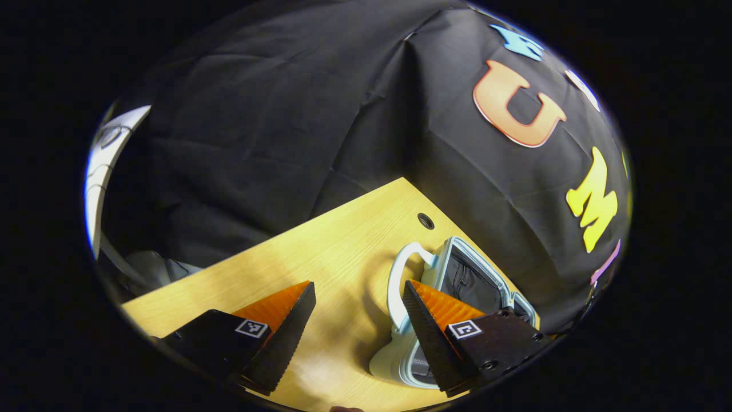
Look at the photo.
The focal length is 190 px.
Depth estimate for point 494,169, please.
46.0 centimeters
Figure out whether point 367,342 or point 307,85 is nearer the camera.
Point 367,342
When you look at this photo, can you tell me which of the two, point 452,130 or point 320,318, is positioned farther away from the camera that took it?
Point 452,130
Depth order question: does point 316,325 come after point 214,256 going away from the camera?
No
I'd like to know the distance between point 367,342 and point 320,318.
7.5 centimeters
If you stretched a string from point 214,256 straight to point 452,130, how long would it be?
107.3 centimeters
